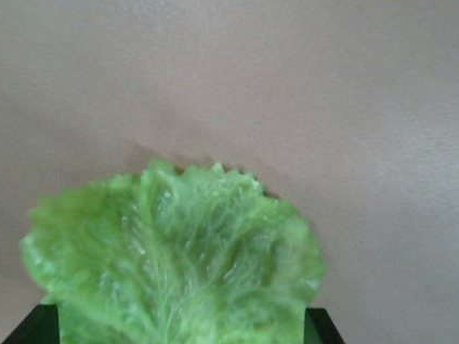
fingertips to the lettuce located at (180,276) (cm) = 2
